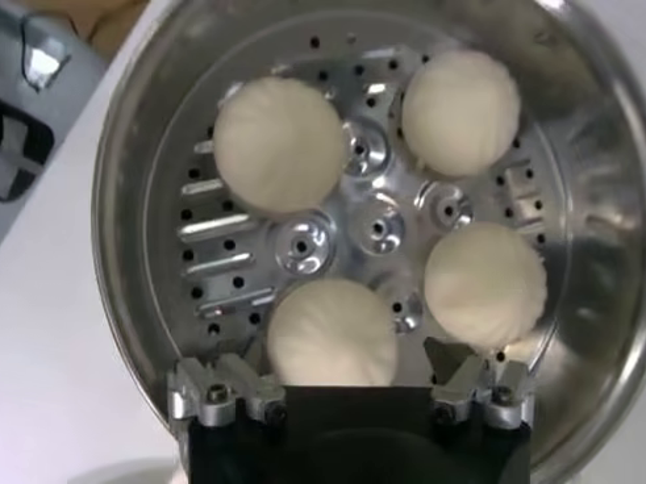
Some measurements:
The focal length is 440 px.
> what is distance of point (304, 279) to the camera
Approximately 26.1 centimeters.
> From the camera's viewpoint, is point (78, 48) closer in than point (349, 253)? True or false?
False.
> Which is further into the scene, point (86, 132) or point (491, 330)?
Point (86, 132).
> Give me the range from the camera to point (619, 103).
Approximately 24.3 centimeters.
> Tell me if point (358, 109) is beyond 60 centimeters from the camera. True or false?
False.
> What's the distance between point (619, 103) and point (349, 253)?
Approximately 17.4 centimeters.
